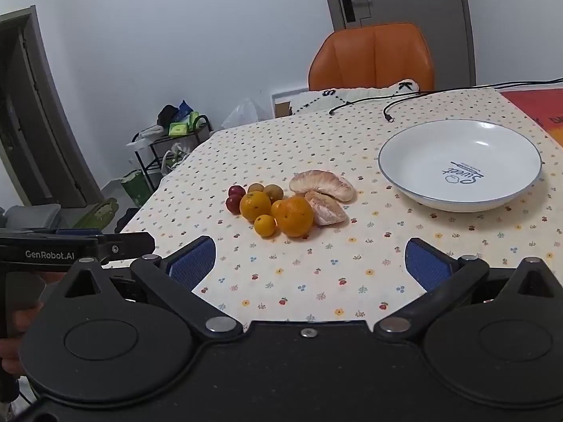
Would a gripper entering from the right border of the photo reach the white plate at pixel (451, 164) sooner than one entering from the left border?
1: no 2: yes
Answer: 2
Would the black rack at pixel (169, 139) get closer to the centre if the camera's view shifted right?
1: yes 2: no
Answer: 2
